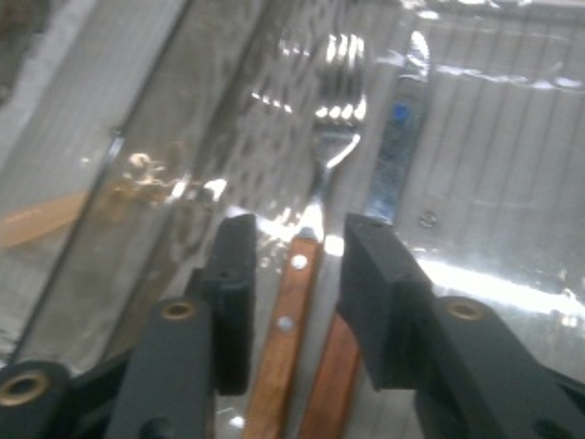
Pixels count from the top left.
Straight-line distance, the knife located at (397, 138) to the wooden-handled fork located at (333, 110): 37 millimeters.
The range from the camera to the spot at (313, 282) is 177 millimeters.
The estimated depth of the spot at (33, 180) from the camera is 237 millimeters.
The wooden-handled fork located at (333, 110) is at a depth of 211 millimeters.
